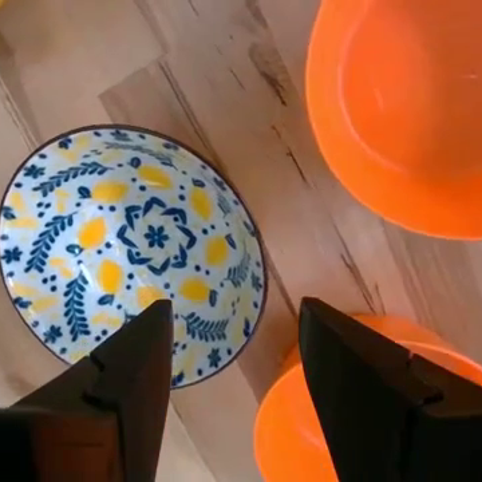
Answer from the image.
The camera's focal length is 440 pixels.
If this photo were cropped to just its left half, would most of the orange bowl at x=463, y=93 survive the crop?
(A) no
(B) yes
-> A
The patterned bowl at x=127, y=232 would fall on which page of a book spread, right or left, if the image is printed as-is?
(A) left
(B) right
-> A
